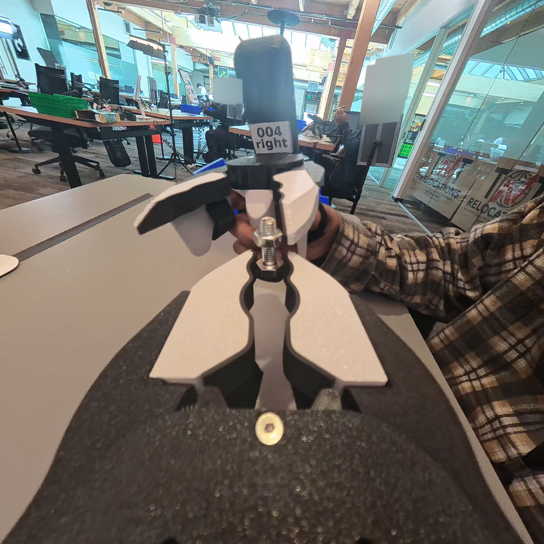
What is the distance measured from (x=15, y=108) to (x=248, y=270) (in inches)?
109.14

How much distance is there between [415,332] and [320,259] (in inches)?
6.43

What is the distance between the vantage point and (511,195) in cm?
210.2

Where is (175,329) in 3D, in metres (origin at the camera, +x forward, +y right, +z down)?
(0.077, -0.033, 0.019)

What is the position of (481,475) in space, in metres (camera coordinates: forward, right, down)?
(0.047, 0.043, 0.042)

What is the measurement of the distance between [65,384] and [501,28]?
4.577 meters

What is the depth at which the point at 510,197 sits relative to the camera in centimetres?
209.9

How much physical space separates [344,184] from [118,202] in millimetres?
1938

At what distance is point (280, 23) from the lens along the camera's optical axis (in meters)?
2.742

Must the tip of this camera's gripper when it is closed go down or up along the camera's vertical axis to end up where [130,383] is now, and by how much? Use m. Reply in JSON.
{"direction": "down", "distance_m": 0.040}

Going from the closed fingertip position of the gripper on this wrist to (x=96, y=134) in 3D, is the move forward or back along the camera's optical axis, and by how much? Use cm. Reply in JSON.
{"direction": "forward", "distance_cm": 173.9}

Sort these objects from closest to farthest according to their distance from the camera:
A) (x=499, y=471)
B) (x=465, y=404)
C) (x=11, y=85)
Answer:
(x=499, y=471)
(x=465, y=404)
(x=11, y=85)

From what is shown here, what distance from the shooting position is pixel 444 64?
3.640 m

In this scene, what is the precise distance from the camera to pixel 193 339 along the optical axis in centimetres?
7.3

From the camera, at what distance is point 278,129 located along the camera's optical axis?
20.7 centimetres

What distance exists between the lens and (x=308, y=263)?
0.114 metres

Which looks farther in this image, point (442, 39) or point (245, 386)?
point (442, 39)

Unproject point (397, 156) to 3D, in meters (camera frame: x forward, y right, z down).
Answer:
(4.275, 2.343, -2.168)

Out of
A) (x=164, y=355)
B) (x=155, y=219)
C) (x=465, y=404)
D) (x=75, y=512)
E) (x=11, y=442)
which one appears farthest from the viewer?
(x=465, y=404)

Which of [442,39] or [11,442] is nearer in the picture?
[11,442]

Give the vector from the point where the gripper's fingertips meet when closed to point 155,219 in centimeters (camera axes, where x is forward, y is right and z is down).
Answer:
(0.2, -7.4, -2.4)

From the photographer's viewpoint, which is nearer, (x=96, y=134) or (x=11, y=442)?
(x=11, y=442)

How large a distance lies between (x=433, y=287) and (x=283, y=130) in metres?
0.293

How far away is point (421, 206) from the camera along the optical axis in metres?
3.548

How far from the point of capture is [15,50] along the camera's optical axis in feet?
13.040

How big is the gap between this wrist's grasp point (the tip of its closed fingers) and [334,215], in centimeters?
15.0

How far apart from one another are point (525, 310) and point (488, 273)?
0.060 meters
